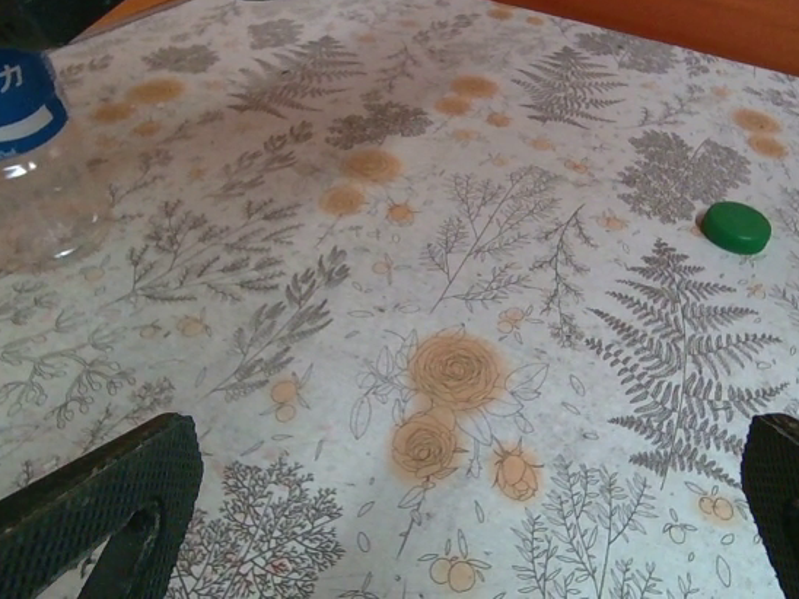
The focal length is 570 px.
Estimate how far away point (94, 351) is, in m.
0.259
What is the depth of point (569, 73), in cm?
51.6
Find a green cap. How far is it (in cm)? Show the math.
Location: (737, 228)
Opposite edges: (704, 211), (766, 242)
Apparent size = sqrt((766 - 704)**2 + (242 - 211)**2) = 69 px
Actual size ~ 4.1 cm
Depth = focal length * actual size / apparent size = 570 * 4.1 / 69 = 33.9 cm
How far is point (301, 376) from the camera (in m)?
0.258
